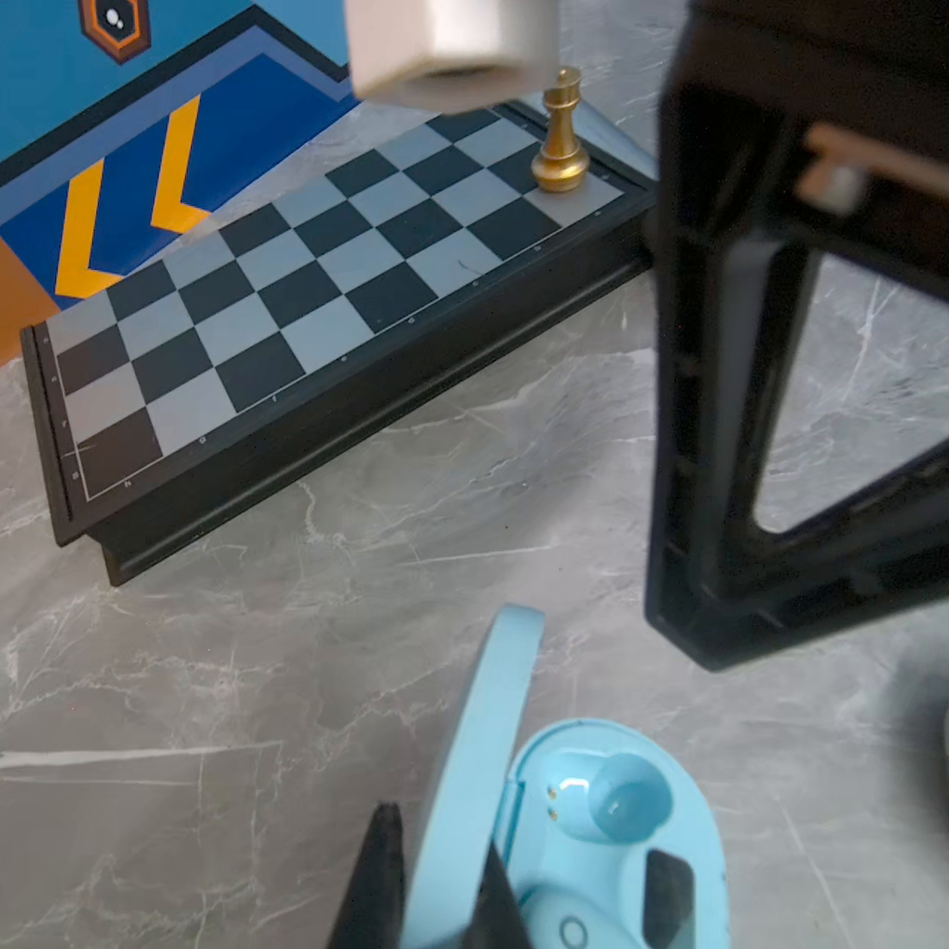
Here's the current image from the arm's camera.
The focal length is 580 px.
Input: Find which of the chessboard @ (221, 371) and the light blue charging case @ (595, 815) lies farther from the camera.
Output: the chessboard
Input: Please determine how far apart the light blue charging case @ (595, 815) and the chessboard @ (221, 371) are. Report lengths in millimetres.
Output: 240 mm
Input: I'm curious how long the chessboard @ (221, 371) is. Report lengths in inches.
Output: 10.7 in
